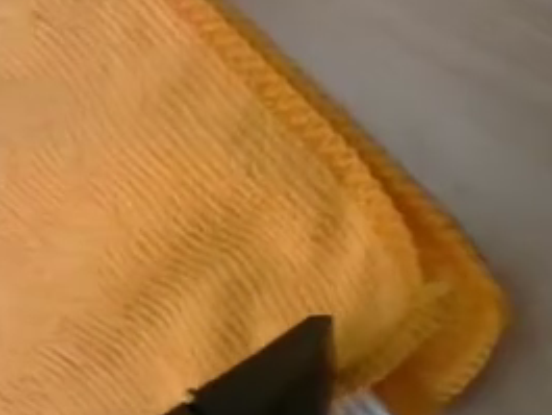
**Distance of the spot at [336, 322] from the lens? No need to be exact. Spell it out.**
Four inches

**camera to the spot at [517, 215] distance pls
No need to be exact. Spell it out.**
Three inches

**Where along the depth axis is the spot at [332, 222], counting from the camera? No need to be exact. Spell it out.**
Four inches

